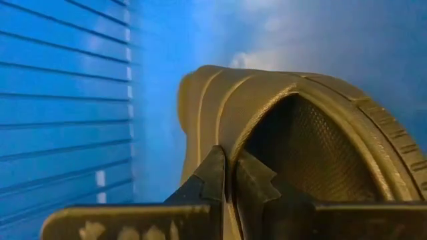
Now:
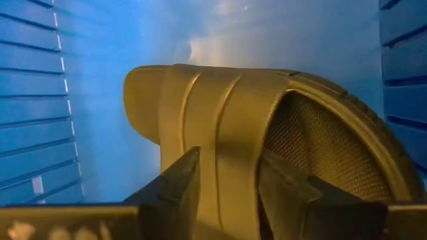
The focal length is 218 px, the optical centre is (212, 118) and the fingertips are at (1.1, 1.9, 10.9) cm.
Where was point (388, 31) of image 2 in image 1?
out of view
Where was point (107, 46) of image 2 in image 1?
[168, 57]
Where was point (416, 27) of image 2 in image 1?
out of view
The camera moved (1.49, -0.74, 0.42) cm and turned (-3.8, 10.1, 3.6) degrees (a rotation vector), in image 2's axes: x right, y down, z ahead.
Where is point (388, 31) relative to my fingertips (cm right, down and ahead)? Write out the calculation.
Match in image 1: out of view, so can't triangulate
Estimated depth ≈ 17.1 cm
Right of the camera ≈ 14.1 cm
Down from the camera ≈ -6.9 cm
Offset = (right, down, depth) - fingertips = (14.1, -6.9, 17.1) - (1.1, 1.9, 10.9) = (13.0, -8.8, 6.2) cm
Between the fingers? no
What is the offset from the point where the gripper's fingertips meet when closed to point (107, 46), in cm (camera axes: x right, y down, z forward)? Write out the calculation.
Match in image 1: (168, 57)
Lens distortion: small, but the parallax is too slight for a reliable depth
Estimated depth ≈ 27.7 cm
Right of the camera ≈ -13.5 cm
Down from the camera ≈ -9.3 cm
Offset = (right, down, depth) - fingertips = (-13.5, -9.3, 27.7) - (1.1, 1.9, 10.9) = (-14.6, -11.2, 16.8) cm
Between the fingers? no
